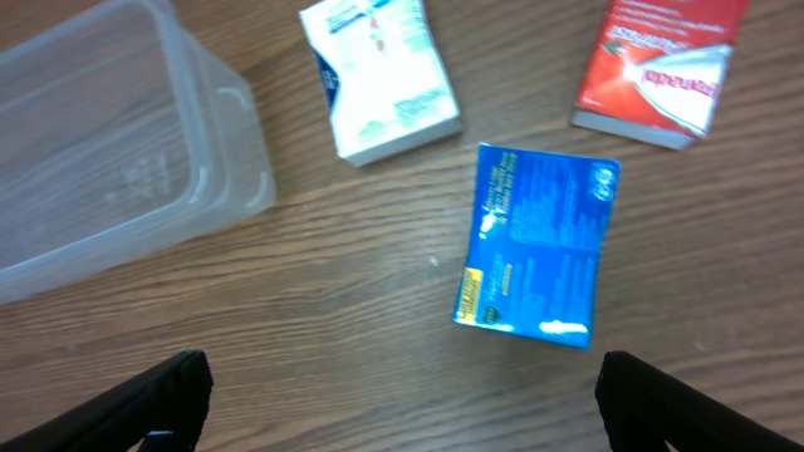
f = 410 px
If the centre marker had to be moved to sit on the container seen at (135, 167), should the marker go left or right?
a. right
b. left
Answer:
b. left
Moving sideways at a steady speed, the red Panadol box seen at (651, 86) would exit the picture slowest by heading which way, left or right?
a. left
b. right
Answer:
a. left
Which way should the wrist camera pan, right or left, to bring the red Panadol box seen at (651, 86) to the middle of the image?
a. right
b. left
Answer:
a. right
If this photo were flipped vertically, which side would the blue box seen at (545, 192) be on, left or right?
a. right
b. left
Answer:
a. right
